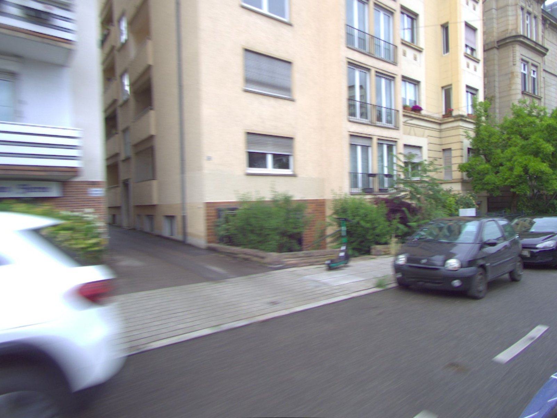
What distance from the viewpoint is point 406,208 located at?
11.9m

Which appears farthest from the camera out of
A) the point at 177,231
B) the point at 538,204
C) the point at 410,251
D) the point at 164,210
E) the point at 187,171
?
the point at 538,204

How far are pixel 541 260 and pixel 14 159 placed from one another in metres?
12.7

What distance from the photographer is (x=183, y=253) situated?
10.4 m

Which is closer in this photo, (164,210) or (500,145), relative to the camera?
(164,210)

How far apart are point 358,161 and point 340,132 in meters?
1.45

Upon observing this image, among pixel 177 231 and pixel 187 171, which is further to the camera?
pixel 177 231

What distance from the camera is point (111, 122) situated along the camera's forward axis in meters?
21.3

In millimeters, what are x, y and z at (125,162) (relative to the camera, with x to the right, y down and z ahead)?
(-7977, -2322, 18132)

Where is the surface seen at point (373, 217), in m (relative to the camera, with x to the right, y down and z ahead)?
(3.11, 0.28, 11.34)

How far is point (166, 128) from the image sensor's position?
1353 cm

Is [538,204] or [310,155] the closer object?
[310,155]

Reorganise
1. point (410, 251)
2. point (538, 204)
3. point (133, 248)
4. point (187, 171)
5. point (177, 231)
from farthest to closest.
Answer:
point (538, 204) > point (177, 231) > point (187, 171) > point (133, 248) > point (410, 251)

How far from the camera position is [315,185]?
14.1 metres

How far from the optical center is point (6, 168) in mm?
7108

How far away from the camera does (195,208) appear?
1177cm

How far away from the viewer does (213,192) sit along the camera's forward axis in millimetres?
11371

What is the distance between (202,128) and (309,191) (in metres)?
4.97

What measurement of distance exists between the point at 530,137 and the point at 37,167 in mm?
22374

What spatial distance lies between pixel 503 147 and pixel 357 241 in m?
13.3

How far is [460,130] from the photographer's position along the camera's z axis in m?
19.2

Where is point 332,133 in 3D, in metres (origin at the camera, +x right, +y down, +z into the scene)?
(2.18, -2.93, 13.96)

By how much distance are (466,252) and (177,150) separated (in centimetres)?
1018
